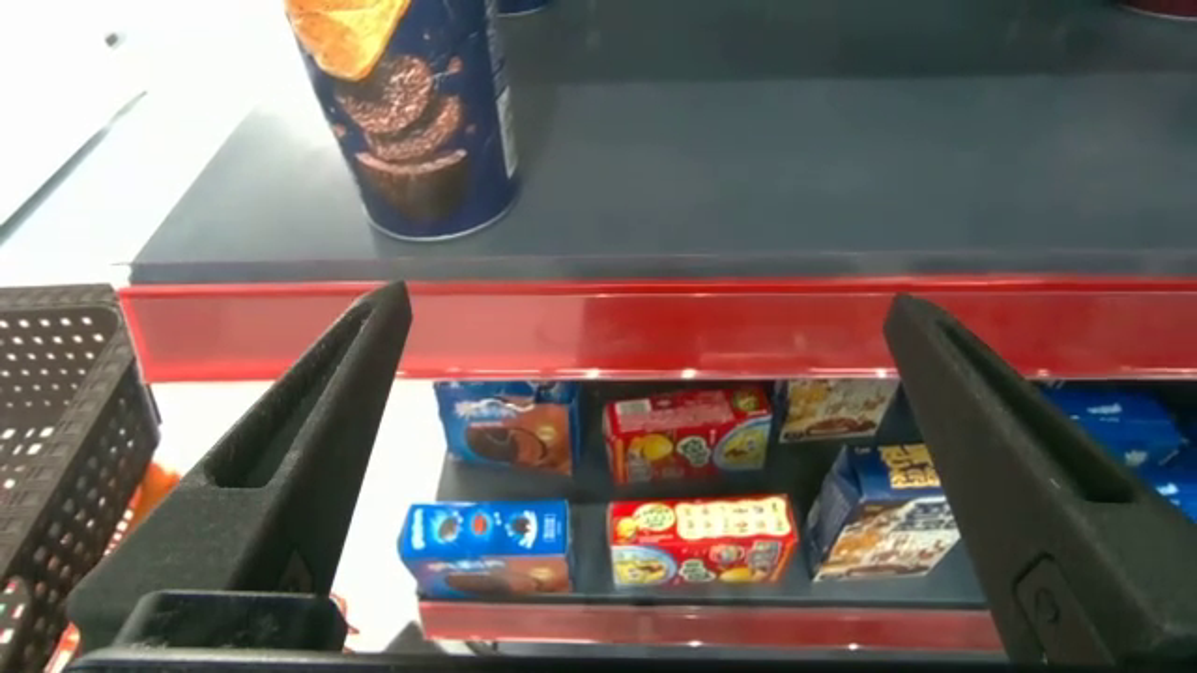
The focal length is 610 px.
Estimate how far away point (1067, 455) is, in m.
0.085
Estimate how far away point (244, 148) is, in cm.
27.2
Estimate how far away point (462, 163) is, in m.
0.212
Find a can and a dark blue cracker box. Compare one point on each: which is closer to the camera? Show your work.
Can: at (404, 62), depth ≈ 18.2 cm
Dark blue cracker box: at (483, 550), depth ≈ 47.7 cm
Depths: 18.2 < 47.7
Closer to the camera: can
